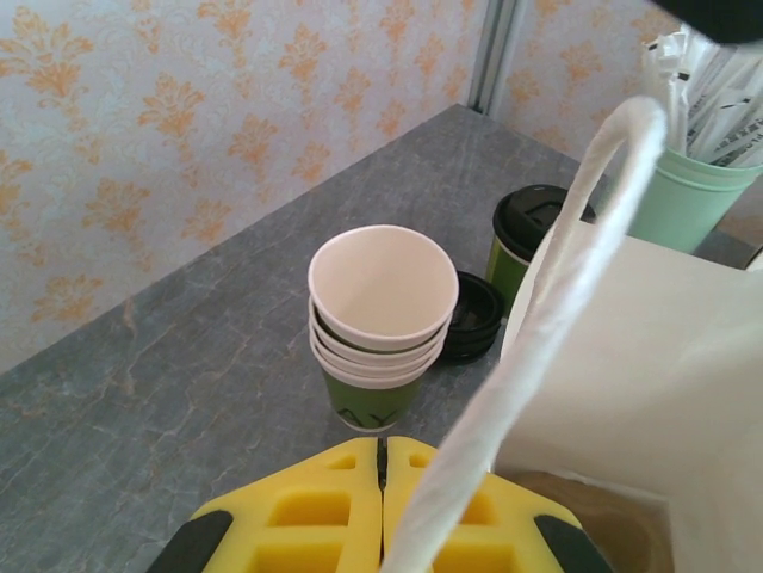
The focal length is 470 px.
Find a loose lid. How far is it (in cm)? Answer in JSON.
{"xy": [471, 316], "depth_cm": 42.6}
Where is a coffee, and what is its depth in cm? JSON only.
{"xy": [537, 221], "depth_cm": 37.8}
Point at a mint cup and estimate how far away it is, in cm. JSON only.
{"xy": [686, 191], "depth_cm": 39.9}
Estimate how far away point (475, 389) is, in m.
0.411
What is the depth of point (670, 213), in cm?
41.9
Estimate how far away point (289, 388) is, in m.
0.401
